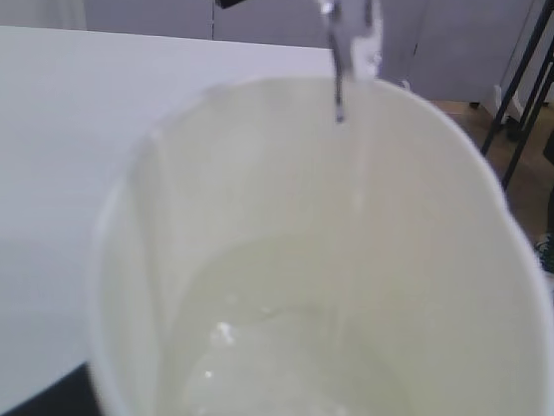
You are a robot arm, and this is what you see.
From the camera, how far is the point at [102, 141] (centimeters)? 34.5 centimeters.
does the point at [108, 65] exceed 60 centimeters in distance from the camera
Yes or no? No.
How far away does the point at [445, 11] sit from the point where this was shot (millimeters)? 1687 millimeters.
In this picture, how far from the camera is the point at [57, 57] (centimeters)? 44.7 centimeters.
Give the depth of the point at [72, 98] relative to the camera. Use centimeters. 39.0 centimeters.
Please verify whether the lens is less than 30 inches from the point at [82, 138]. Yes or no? Yes.
